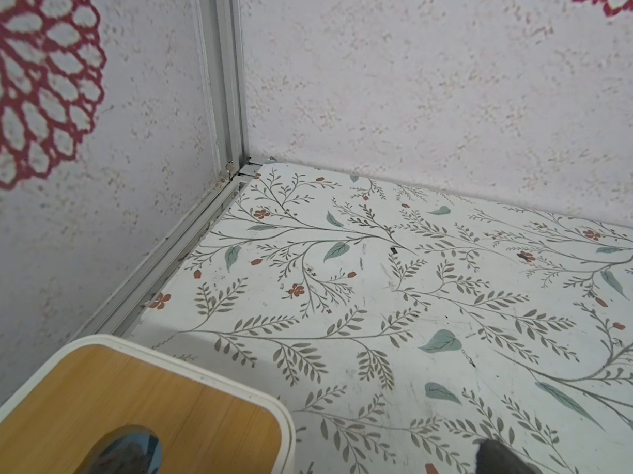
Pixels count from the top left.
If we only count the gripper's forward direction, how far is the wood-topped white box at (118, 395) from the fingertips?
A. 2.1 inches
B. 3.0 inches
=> A
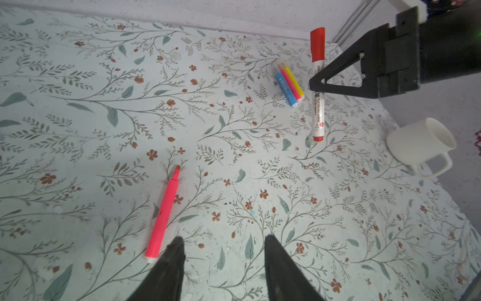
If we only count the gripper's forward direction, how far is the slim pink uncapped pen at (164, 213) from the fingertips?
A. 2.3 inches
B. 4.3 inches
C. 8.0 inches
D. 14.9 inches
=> B
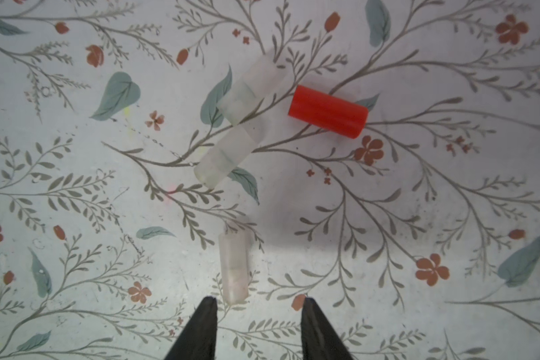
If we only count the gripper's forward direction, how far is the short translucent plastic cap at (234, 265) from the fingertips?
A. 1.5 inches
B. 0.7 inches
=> A
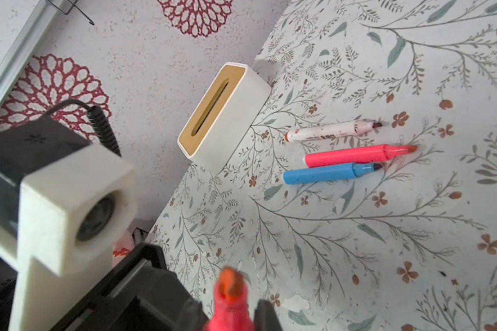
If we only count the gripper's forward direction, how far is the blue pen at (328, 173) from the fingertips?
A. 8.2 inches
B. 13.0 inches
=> A
